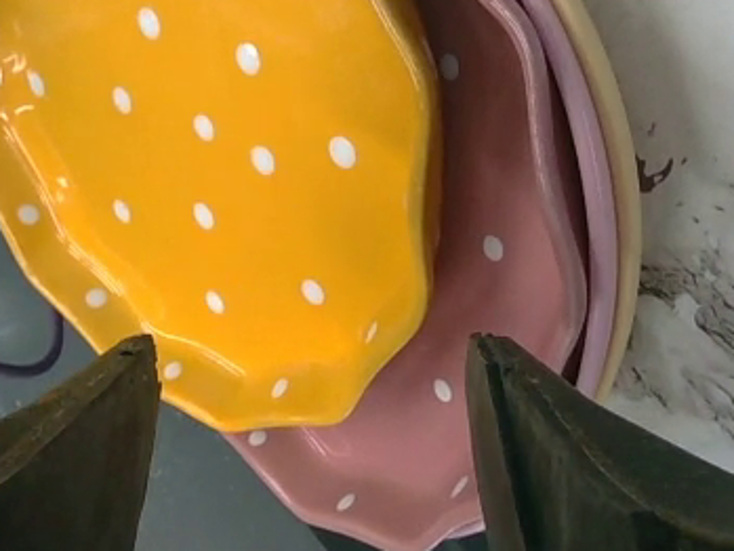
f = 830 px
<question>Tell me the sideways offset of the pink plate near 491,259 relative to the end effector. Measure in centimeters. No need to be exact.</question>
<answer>About 4 cm to the right, I think.</answer>
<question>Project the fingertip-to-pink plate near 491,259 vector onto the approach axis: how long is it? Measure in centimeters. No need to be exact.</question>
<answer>4 cm ahead.</answer>
